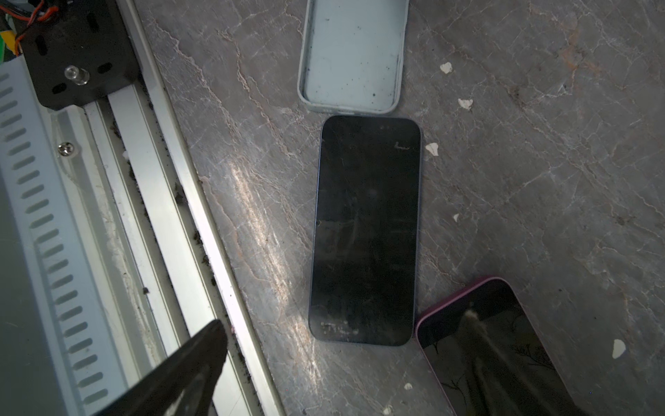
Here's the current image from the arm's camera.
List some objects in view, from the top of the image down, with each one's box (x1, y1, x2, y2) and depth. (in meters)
1. black smartphone: [309, 116, 421, 346]; 0.163 m
2. pink smartphone: [416, 277, 570, 416]; 0.156 m
3. white paint chip: [612, 339, 626, 359]; 0.162 m

